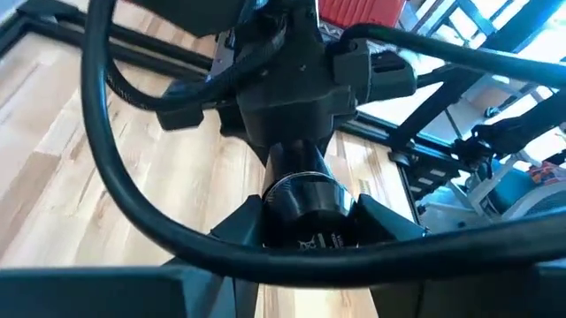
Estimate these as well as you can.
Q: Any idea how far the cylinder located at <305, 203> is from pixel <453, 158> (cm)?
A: 73.5 cm.
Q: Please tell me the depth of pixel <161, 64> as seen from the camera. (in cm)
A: 49.8 cm.
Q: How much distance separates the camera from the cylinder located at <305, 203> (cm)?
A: 9.4 cm.
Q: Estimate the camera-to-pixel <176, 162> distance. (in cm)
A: 42.6 cm.
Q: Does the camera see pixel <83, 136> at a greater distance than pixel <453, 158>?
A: No.
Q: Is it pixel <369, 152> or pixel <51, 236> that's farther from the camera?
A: Pixel <369, 152>.
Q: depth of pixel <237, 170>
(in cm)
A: 46.9 cm.
